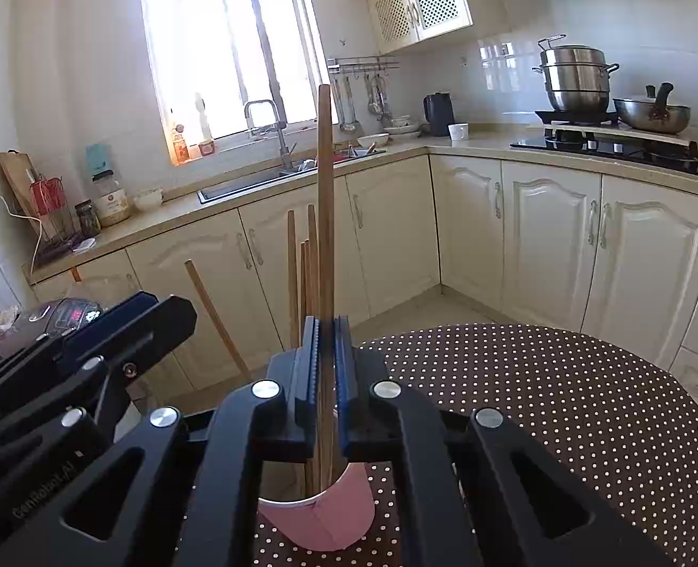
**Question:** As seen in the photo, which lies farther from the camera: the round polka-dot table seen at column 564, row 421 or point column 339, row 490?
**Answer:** The round polka-dot table seen at column 564, row 421 is further.

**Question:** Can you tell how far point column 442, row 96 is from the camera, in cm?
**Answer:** The depth is 157.1 cm.

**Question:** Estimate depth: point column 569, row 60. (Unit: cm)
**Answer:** I'd estimate 78.4 cm.

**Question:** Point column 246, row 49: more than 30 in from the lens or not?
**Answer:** yes

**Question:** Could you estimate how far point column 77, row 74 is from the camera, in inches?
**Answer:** Somewhere near 37.1 in.

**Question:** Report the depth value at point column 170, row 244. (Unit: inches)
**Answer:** 40.2 in.

